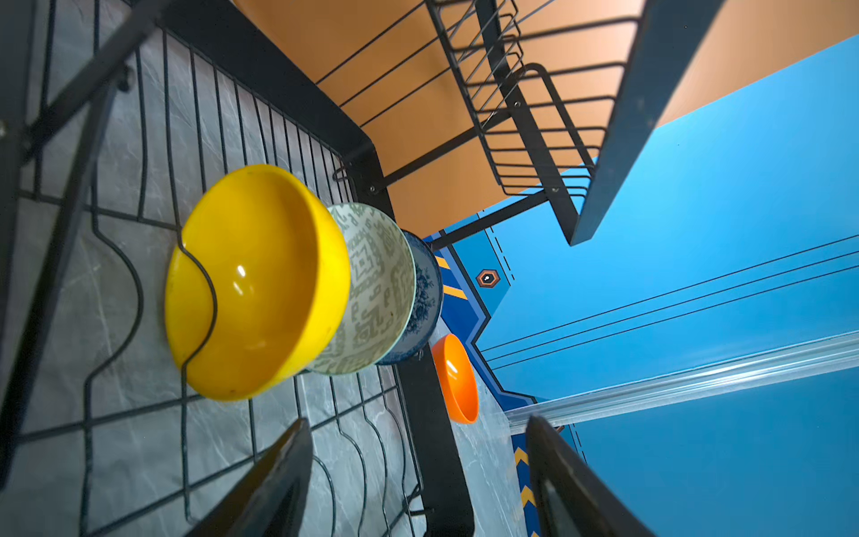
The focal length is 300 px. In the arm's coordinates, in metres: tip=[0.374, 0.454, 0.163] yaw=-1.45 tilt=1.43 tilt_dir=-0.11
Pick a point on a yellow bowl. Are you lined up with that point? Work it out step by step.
Yellow bowl: pixel (264, 237)
Spot straight below the gripper: (154, 499)
Gap right in the picture ≈ -0.036 m (as if seen from straight overhead; perspective puts the point's pixel right of the landing spot)
Gap up in the picture ≈ 0.107 m
Picture right, in the arm's axes = (cos(yaw), sin(yaw)) = (cos(-1.45), sin(-1.45)) = (0.121, -0.993)
Picture up, in the arm's axes = (-sin(yaw), cos(yaw)) = (0.993, 0.121)
Move = gap right * picture right + gap up * picture up = -0.036 * (0.121, -0.993) + 0.107 * (0.993, 0.121) = (0.102, 0.049) m
Goal = tip + move = (0.374, 0.454) + (0.102, 0.049) = (0.476, 0.503) m
Length of the move = sqrt(0.102^2 + 0.049^2) = 0.113 m
Lined up (within 0.02 m)? 0.113 >= 0.02, so no
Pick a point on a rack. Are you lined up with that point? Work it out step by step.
Rack: pixel (73, 424)
Spot straight below the gripper: (154, 499)
Gap right in the picture ≈ -0.046 m
Gap up in the picture ≈ 0.017 m
Picture right, in the arm's axes = (cos(yaw), sin(yaw)) = (cos(-1.45), sin(-1.45)) = (0.121, -0.993)
Picture up, in the arm's axes = (-sin(yaw), cos(yaw)) = (0.993, 0.121)
Move = gap right * picture right + gap up * picture up = -0.046 * (0.121, -0.993) + 0.017 * (0.993, 0.121) = (0.011, 0.048) m
Goal = tip + move = (0.374, 0.454) + (0.011, 0.048) = (0.385, 0.502) m
Length of the move = sqrt(0.011^2 + 0.048^2) = 0.049 m
Lined up (within 0.02 m)? 0.049 >= 0.02, so no
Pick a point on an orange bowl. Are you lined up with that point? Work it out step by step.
Orange bowl: pixel (461, 366)
Spot straight below the gripper: (154, 499)
Gap right in the picture ≈ 0.315 m
Gap up in the picture ≈ 0.205 m
Picture right, in the arm's axes = (cos(yaw), sin(yaw)) = (cos(-1.45), sin(-1.45)) = (0.121, -0.993)
Picture up, in the arm's axes = (-sin(yaw), cos(yaw)) = (0.993, 0.121)
Move = gap right * picture right + gap up * picture up = 0.315 * (0.121, -0.993) + 0.205 * (0.993, 0.121) = (0.242, -0.288) m
Goal = tip + move = (0.374, 0.454) + (0.242, -0.288) = (0.616, 0.166) m
Length of the move = sqrt(0.242^2 + (-0.288)^2) = 0.376 m
Lined up (within 0.02 m)? 0.376 >= 0.02, so no
